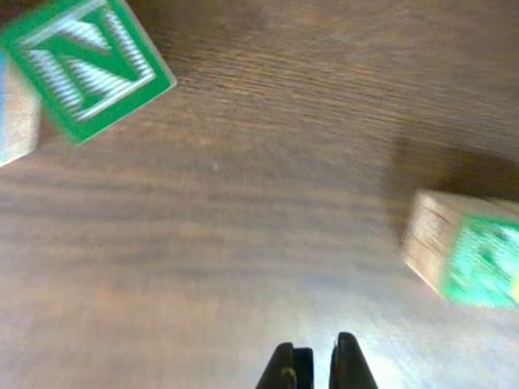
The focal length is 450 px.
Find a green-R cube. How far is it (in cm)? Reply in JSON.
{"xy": [77, 46], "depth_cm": 10.6}
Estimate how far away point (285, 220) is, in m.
0.162
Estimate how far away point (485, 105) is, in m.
0.166
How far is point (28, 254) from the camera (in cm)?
14.6
